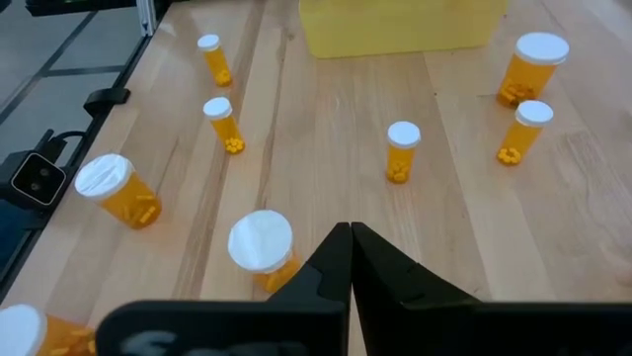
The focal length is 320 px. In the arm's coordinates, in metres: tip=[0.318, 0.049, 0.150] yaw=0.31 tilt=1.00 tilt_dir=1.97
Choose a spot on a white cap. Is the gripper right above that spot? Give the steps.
White cap: at (260, 237)
Where the gripper would land: (361, 331)
Gap right in the image ≈ -0.063 m
Gap up in the image ≈ 0.048 m
Image right, in the arm's axes = (cos(yaw), sin(yaw)) = (cos(0.31), sin(0.31)) = (0.952, 0.305)
Image up, in the arm's axes = (-sin(yaw), cos(yaw)) = (-0.305, 0.952)
Move = gap right × image right + gap up × image up = -0.063 × (0.952, 0.305) + 0.048 × (-0.305, 0.952) = (-0.075, 0.026) m
New position = tip + move = (0.318, 0.049) + (-0.075, 0.026) = (0.243, 0.075) m
Distance to move = √((-0.075)² + 0.026²) = 0.079 m
Lined up (within 0.02 m)? 0.079 ≥ 0.02, so no
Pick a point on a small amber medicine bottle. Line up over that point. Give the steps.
Small amber medicine bottle: at (540, 53)
Where the gripper would land: (361, 331)
Gap right in the image ≈ 0.187 m
Gap up in the image ≈ 0.221 m
Image right, in the arm's axes = (cos(yaw), sin(yaw)) = (cos(0.31), sin(0.31)) = (0.952, 0.305)
Image up, in the arm's axes = (-sin(yaw), cos(yaw)) = (-0.305, 0.952)
Move = gap right × image right + gap up × image up = 0.187 × (0.952, 0.305) + 0.221 × (-0.305, 0.952) = (0.111, 0.267) m
New position = tip + move = (0.318, 0.049) + (0.111, 0.267) = (0.429, 0.316) m
Distance to move = √(0.111² + 0.267²) = 0.289 m
Already lined up (within 0.02 m)? 0.289 ≥ 0.02, so no
